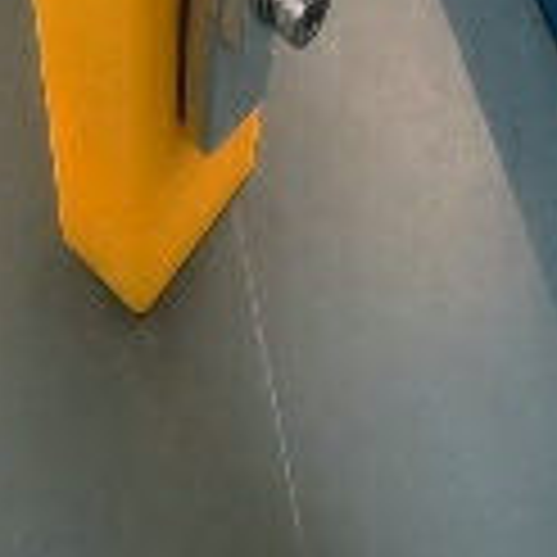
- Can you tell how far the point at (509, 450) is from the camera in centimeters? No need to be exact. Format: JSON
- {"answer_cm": 18}
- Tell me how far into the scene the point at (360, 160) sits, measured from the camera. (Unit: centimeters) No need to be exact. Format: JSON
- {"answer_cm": 20}
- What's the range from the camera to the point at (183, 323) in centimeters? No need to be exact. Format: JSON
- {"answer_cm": 17}
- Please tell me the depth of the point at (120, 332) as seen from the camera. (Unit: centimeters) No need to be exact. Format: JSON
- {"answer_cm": 17}
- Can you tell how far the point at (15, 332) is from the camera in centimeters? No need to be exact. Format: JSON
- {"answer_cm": 16}
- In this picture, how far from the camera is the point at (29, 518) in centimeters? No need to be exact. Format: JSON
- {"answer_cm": 15}
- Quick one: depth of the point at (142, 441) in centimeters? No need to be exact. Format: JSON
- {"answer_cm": 16}
